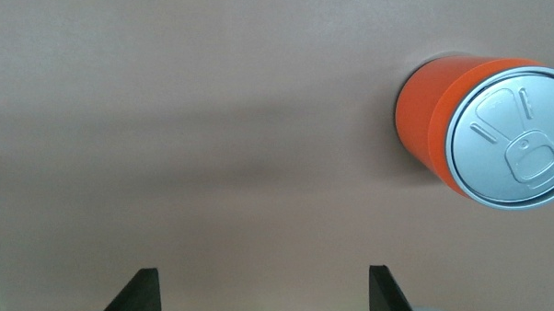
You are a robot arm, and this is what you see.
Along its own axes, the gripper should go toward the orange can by 24 cm right and 5 cm up.
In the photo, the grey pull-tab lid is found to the right of the gripper.
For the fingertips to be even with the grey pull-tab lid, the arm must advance 23 cm.
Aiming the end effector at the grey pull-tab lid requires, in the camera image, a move up.
